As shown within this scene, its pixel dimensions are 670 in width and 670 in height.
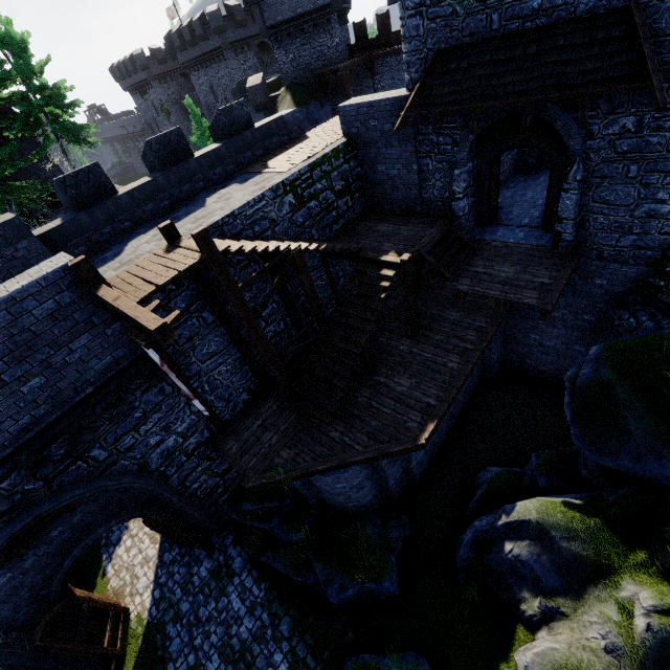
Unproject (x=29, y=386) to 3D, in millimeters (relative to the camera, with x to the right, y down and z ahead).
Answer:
(-6380, 1083, 7004)

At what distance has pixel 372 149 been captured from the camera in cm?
1235

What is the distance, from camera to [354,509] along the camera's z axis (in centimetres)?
1151

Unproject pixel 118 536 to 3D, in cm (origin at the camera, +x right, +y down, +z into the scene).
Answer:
(-917, 855, 1421)

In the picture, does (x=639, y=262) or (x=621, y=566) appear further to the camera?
(x=639, y=262)

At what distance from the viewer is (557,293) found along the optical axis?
29.9ft

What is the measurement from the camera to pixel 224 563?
40.2 ft

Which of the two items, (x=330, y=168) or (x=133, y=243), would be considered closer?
(x=133, y=243)

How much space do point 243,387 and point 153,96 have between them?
199ft

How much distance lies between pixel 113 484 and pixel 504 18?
1549 centimetres

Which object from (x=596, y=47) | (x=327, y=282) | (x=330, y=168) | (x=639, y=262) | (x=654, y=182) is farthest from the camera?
(x=327, y=282)

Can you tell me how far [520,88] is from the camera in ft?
26.7

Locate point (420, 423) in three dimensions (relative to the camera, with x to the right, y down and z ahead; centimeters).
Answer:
(254, 263, 996)

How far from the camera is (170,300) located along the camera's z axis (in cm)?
913

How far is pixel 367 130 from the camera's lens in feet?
39.2

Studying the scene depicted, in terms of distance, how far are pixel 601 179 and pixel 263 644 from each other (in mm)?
16276

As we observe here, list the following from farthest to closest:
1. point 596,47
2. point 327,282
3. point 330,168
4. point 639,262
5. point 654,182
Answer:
point 327,282
point 330,168
point 639,262
point 654,182
point 596,47

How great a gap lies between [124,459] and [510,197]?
1647cm

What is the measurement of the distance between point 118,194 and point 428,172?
1023 cm

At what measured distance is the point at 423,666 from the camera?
8.62 metres

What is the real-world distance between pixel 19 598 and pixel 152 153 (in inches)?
543

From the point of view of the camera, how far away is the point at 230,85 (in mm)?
40281

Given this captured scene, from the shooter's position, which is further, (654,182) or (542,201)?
(542,201)
